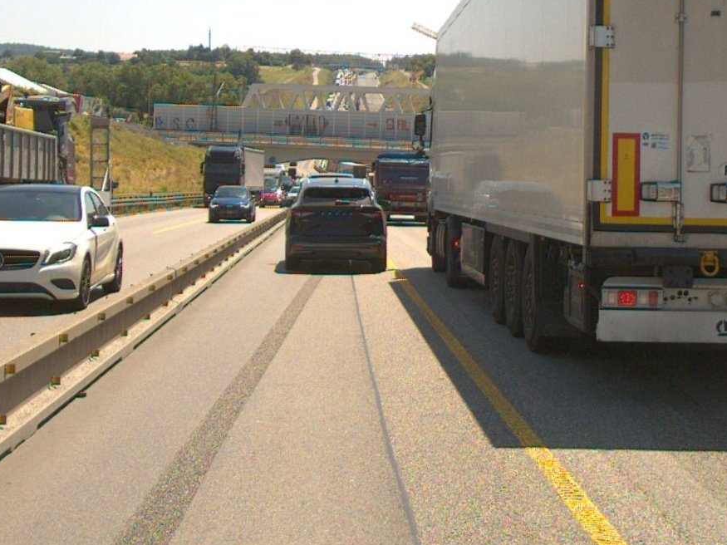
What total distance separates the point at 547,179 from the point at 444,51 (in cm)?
1098

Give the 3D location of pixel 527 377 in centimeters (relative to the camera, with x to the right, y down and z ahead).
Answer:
(131, 80, 1082)

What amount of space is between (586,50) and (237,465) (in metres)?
4.25

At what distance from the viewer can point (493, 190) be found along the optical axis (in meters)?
15.3

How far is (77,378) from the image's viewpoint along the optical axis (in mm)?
9579

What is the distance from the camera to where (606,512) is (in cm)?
635

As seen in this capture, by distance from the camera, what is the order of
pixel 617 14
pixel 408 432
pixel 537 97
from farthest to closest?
1. pixel 537 97
2. pixel 617 14
3. pixel 408 432

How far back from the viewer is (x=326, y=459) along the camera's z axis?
7.62 m

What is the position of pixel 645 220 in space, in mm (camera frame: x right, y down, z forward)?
(1902, -335, 9024)

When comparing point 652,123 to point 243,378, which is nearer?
point 652,123

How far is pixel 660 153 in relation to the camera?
9.00 metres

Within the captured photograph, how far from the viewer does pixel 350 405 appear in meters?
9.30

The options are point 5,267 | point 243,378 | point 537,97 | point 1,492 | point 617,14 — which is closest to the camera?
point 1,492

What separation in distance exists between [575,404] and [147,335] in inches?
190

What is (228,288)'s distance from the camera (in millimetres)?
19374

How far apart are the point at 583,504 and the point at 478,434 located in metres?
1.87

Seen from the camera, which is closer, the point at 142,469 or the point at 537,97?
the point at 142,469

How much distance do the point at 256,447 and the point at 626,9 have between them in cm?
372

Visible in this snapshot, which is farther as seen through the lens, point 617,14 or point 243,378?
point 243,378

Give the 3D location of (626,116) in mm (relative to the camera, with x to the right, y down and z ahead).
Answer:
(1769, -993, 8954)

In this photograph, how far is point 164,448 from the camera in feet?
25.6

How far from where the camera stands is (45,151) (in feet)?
94.2

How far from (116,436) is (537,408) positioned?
2.93m
